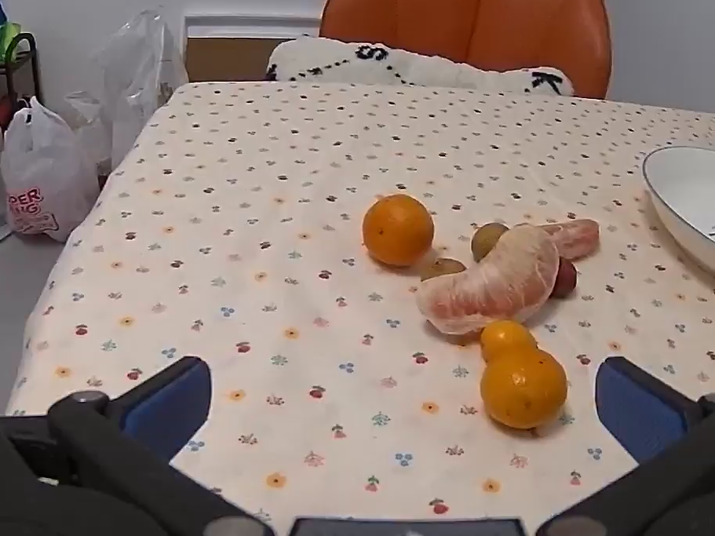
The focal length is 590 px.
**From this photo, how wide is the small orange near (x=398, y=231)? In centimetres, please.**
I'd put it at 4.1 cm.

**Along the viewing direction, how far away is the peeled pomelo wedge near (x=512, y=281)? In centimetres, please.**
I'd say 30.6 cm.

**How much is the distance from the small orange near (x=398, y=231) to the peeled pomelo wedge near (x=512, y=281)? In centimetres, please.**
Just about 7.1 cm.

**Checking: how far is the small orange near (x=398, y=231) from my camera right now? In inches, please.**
Somewhere near 13.1 in.

